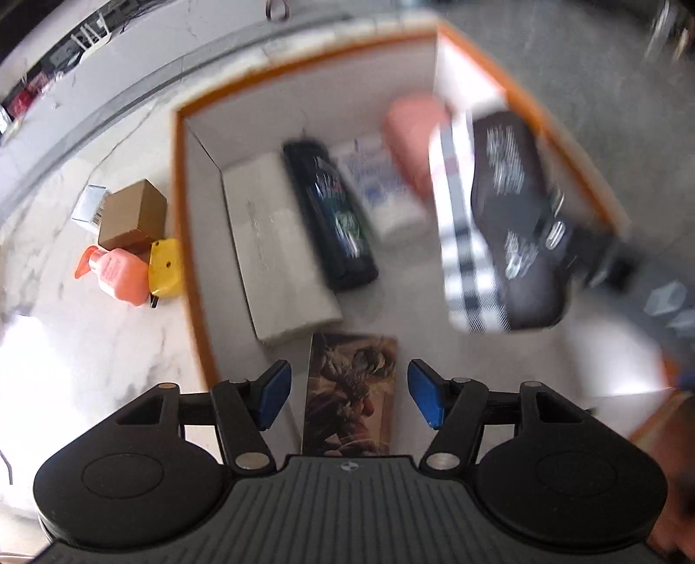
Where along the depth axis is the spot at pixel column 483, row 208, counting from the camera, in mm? Roughly 115 mm
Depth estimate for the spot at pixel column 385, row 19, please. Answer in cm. Roughly 37.1 cm
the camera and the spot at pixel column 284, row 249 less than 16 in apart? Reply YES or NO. YES
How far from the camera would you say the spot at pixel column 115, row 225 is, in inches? Roughly 9.6 in
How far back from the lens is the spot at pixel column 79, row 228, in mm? Roughly 314 mm
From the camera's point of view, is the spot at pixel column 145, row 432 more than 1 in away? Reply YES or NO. YES
